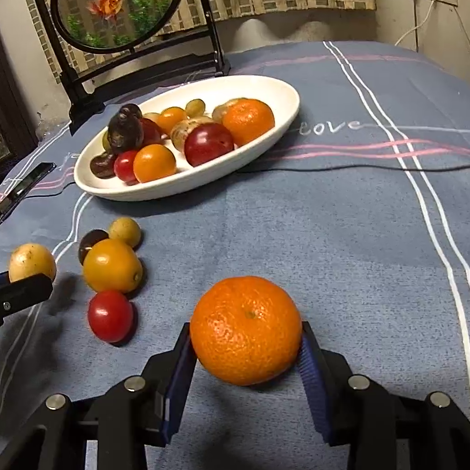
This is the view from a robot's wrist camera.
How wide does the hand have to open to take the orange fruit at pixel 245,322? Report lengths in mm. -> Approximately 43 mm.
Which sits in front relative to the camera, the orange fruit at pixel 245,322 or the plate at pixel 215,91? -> The orange fruit is nearer.
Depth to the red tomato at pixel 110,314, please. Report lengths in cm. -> 14.1 cm, roughly.
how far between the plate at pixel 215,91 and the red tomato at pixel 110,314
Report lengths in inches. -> About 12.8 in, straight-line.
